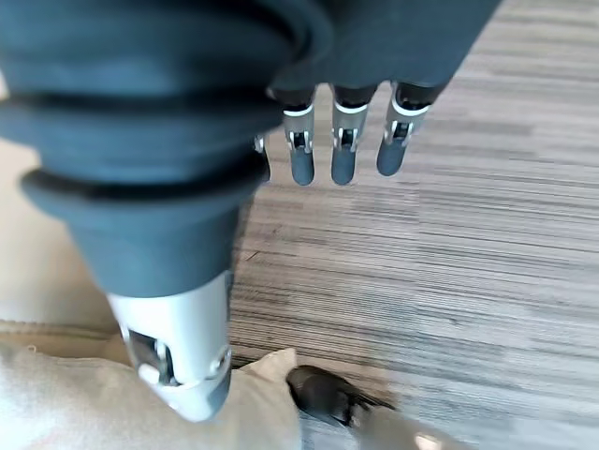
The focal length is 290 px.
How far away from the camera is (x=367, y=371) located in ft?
1.720

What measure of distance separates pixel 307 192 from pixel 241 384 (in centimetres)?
41.6

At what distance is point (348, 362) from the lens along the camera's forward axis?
53.2 cm

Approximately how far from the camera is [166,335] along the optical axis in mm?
76

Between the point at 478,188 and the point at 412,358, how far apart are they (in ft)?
1.232

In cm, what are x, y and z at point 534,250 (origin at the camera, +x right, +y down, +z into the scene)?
(47.5, 2.1, 57.0)

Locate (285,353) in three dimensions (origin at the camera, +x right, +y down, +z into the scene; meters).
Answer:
(0.001, 0.203, 0.532)

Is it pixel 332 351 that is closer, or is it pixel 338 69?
pixel 338 69

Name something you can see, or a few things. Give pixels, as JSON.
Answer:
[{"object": "white cushion", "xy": [84, 403]}]

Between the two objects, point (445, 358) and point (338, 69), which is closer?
point (338, 69)

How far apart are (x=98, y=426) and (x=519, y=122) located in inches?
34.97

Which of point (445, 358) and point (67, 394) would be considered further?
point (445, 358)

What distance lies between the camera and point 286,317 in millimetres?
568

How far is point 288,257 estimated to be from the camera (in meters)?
0.609

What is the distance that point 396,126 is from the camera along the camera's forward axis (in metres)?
0.148

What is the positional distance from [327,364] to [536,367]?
0.350 metres

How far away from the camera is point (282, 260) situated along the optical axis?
0.609m

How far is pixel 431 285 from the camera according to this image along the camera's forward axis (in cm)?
56.6
